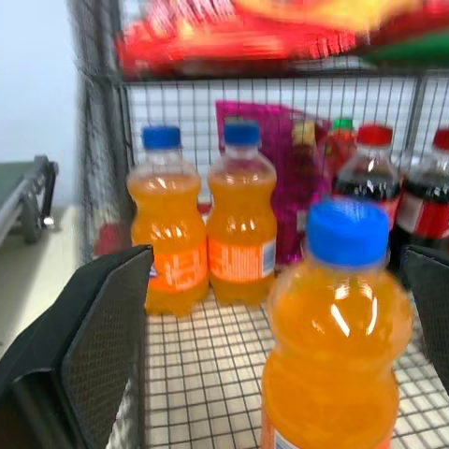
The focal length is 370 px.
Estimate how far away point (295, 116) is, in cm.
38.9
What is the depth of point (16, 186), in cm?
41.9
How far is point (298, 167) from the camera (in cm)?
37.8
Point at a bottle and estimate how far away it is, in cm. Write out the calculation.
Position in the image: (340, 312)
Edges: (270, 321), (410, 332)
Size in the image = sqrt((410 - 270)**2 + (332 - 321)**2) = 140 px
Real size ~ 5.0 cm
Distance from the camera = focal length * real size / size in the image = 370 * 5.0 / 140 = 13.2 cm
